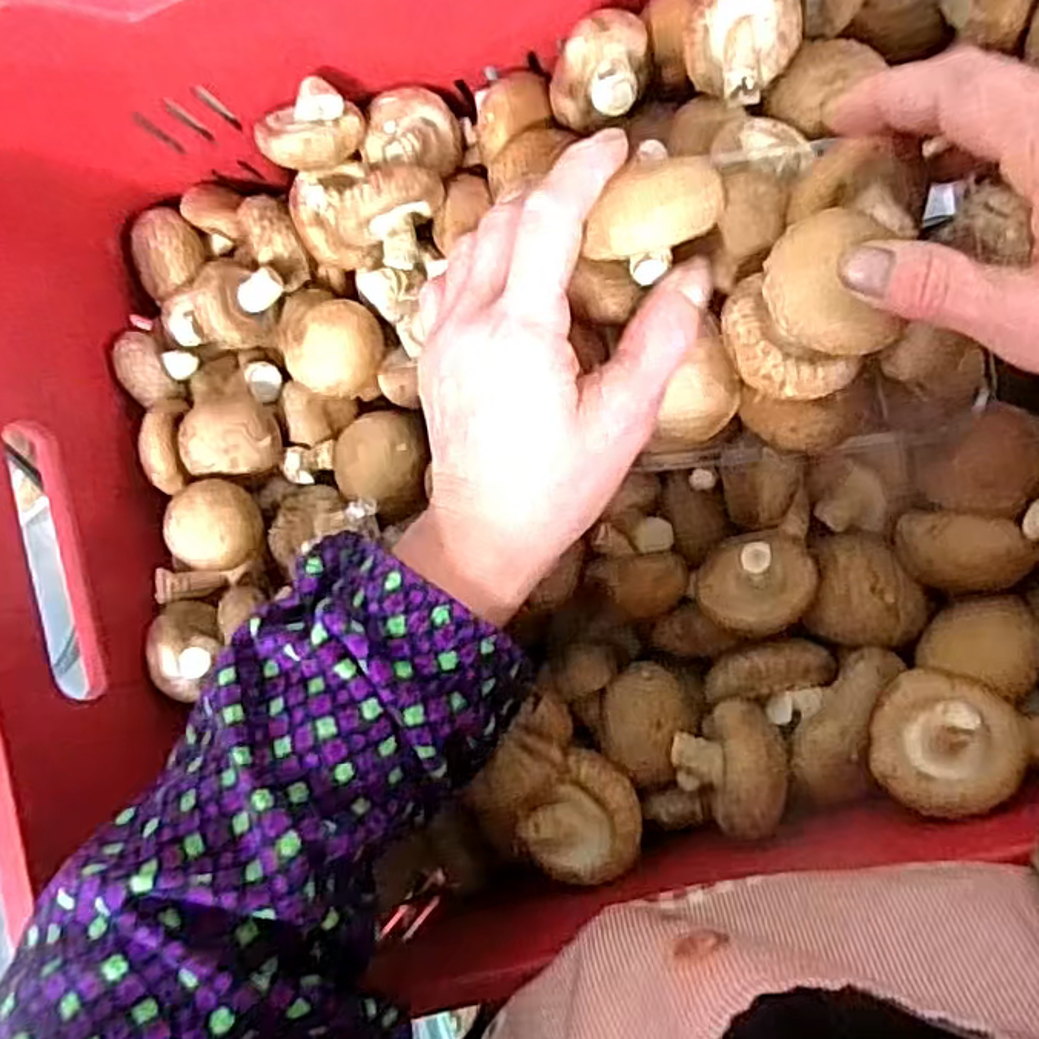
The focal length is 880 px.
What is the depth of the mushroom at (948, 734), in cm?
30.5
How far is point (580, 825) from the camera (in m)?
0.327
